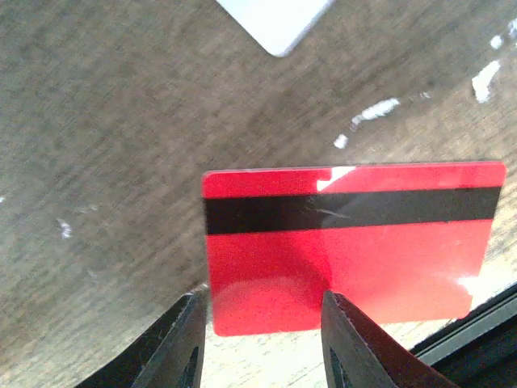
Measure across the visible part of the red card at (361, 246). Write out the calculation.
Real size: about 8.6 cm
Edge pixels: (207, 254), (487, 240)
Size in the image = sqrt((487 - 207)^2 + (254 - 240)^2) = 280 px
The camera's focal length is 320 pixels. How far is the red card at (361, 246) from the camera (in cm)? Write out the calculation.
Depth = focal length * real size / size in the image = 320 * 8.6 / 280 = 9.8 cm
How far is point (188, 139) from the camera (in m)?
0.080
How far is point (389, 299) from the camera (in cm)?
10.2
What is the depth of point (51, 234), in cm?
8.5
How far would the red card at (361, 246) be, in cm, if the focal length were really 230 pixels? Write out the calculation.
Depth = focal length * real size / size in the image = 230 * 8.6 / 280 = 7.1 cm
